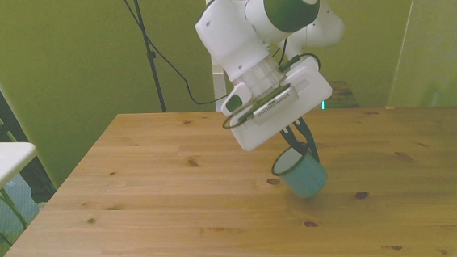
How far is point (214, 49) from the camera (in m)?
0.530
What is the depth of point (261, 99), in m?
0.561
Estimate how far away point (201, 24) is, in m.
0.520
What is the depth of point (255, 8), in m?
0.538
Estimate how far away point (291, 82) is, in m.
0.563
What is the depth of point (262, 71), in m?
0.534
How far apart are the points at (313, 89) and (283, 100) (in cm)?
5.8
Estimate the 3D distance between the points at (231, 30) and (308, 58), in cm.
14.7
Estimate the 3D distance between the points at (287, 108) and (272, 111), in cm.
2.9
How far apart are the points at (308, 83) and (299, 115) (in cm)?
5.9
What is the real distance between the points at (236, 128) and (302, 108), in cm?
12.6
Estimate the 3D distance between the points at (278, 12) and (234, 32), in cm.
7.7
